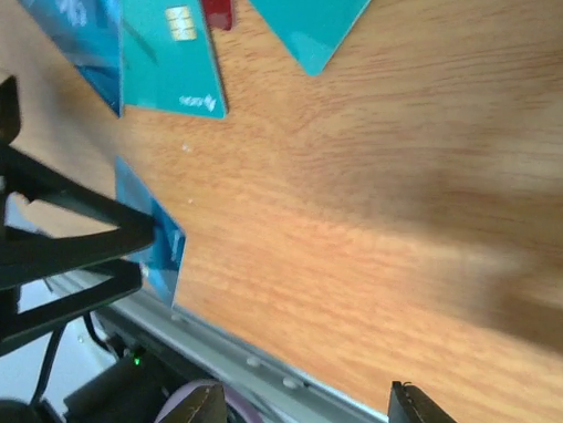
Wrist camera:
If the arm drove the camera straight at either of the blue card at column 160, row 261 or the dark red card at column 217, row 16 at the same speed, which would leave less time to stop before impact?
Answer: the dark red card
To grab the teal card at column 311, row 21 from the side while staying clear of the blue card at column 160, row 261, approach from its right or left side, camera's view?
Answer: right
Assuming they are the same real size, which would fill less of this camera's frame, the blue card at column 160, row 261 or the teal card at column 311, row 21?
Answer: the blue card
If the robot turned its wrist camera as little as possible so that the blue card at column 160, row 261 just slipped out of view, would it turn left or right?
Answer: right
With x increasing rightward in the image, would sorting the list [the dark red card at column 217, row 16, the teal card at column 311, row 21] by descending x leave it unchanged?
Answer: no
